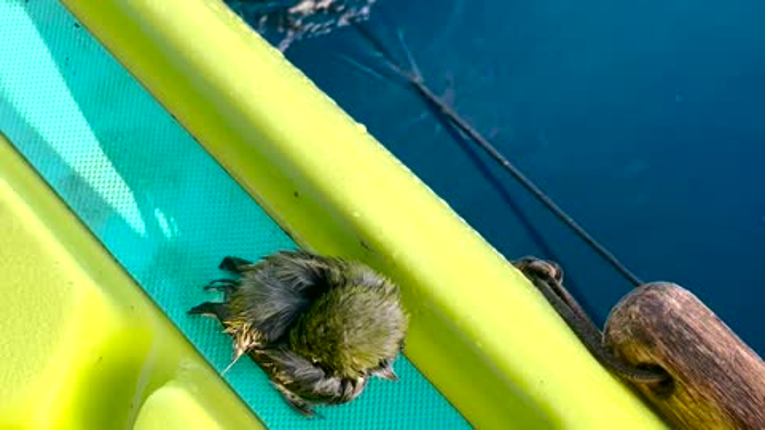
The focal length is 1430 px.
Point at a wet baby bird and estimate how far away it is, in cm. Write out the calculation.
Location: (311, 324)
Opposite edges: (206, 289), (399, 352)
Span in pixels = √((399 − 206)² + (352 − 289)²) = 203 px
True span ≈ 10.0 cm
Depth = focal length × true span ÷ span in pixels = 1430 × 10.0 ÷ 203 = 70.4 cm
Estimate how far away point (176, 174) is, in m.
0.794
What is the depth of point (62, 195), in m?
0.788
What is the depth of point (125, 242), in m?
0.780
